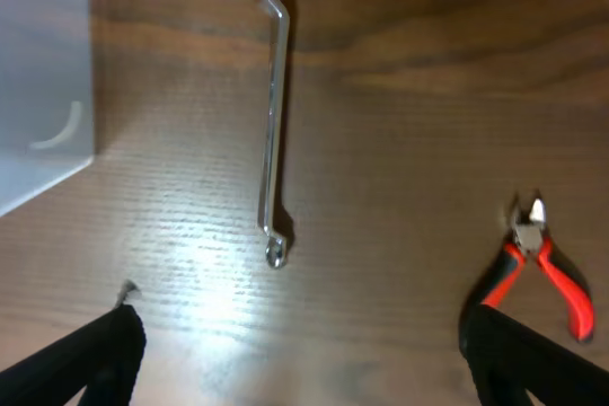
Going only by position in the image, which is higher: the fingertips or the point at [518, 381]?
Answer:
the fingertips
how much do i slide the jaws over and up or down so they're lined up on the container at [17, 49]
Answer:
15.0 centimeters left and 6.5 centimeters up
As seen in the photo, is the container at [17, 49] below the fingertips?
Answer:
no
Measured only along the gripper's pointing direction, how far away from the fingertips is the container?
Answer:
about 13.4 centimeters
